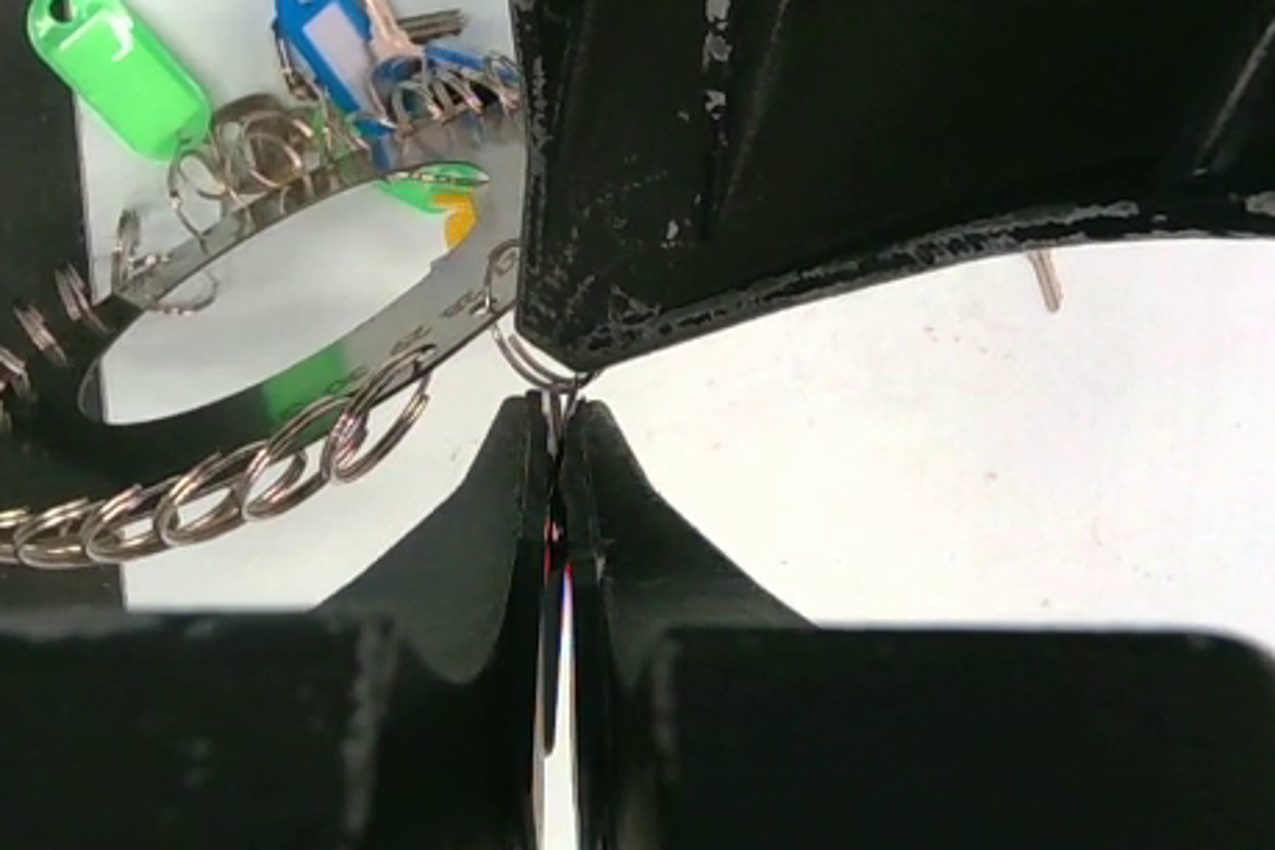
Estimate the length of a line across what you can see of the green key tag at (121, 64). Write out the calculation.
Actual span ≈ 2.2 cm
Edges: (85, 100), (153, 35)
Span in the image = √((153 - 85)² + (100 - 35)²) = 94 px
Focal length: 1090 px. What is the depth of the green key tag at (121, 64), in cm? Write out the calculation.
Depth = focal length × actual span / span in the image = 1090 × 2.2 / 94 = 25.5 cm
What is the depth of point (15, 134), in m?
0.257
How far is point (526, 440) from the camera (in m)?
0.121
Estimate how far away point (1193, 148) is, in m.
0.073
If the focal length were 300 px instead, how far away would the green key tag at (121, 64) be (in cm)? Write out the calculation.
Depth = focal length × actual span / span in the image = 300 × 2.2 / 94 = 7.0 cm
